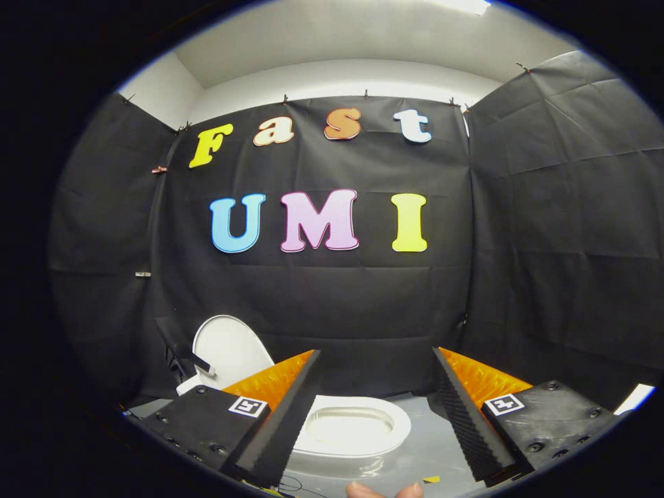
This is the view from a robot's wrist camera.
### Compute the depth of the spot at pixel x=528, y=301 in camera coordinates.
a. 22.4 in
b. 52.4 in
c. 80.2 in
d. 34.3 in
a

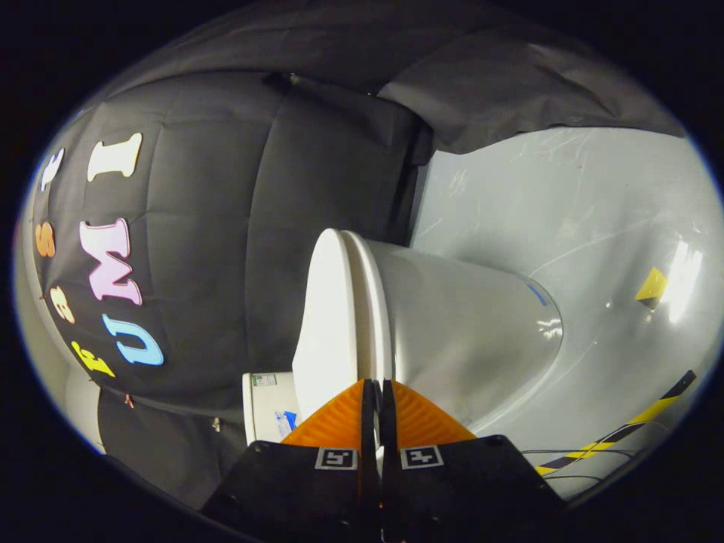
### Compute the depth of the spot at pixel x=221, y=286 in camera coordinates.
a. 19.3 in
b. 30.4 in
b

